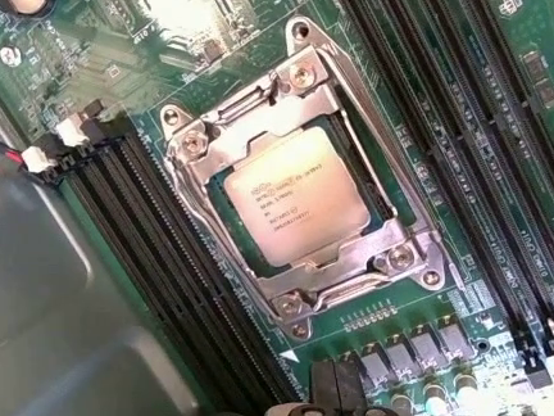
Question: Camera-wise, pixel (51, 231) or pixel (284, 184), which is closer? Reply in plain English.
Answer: Should be pixel (284, 184).

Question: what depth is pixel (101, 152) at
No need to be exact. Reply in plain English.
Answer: Close to 20 centimetres.

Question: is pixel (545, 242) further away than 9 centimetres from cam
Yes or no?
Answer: yes

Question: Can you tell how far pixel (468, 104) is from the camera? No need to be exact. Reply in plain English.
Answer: It's roughly 16 centimetres from the lens.

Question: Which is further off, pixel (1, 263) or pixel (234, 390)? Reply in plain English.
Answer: Pixel (234, 390) is further away.

